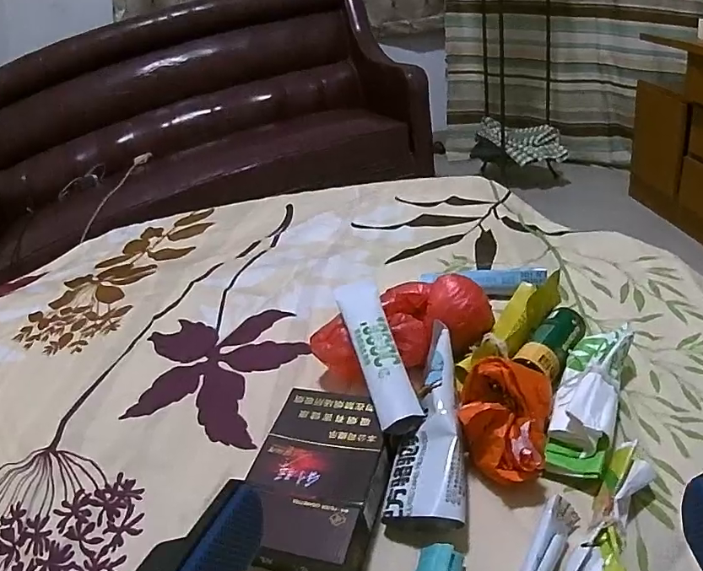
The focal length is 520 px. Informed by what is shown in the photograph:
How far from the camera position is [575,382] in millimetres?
219

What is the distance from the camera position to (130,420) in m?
0.28

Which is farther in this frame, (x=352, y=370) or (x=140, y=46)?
(x=140, y=46)

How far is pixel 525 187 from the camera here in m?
2.04

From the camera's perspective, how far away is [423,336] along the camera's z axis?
0.27 m

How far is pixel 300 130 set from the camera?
6.485 ft

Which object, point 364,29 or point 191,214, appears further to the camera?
point 364,29

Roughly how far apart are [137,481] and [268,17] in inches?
90.18

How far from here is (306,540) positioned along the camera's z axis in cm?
17.7

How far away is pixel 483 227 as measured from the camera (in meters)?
0.46

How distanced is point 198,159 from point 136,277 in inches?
59.66

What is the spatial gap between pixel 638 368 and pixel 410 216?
0.945 feet

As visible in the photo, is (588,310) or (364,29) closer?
(588,310)

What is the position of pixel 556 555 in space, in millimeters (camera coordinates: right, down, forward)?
(73, 100, 162)

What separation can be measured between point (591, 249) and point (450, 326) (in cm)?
17.5

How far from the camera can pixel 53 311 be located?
0.43 metres

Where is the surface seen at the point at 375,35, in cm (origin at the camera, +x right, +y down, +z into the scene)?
(6.3, -121.6, 232.4)
